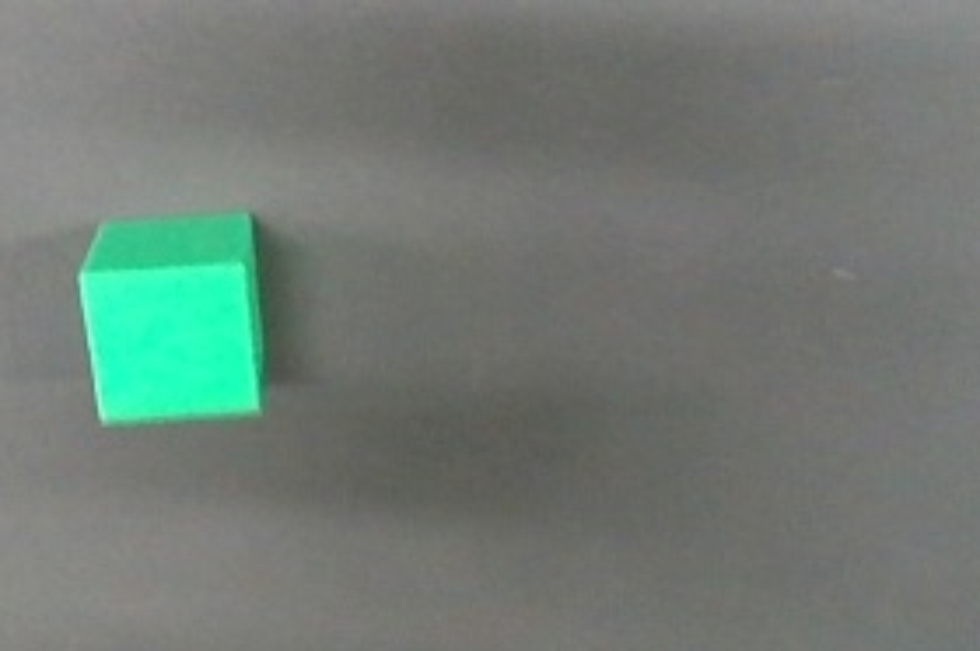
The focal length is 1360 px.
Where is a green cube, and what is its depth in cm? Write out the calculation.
Pixel: (173, 313)
Endpoints: (164, 218), (178, 417)
Span in pixels = sqrt((178 - 164)^2 + (417 - 218)^2) = 199 px
Real span ≈ 4.6 cm
Distance = focal length * real span / span in pixels = 1360 * 4.6 / 199 = 31.4 cm
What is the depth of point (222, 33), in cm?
30.0
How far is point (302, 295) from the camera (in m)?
0.324
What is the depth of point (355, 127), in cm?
30.9
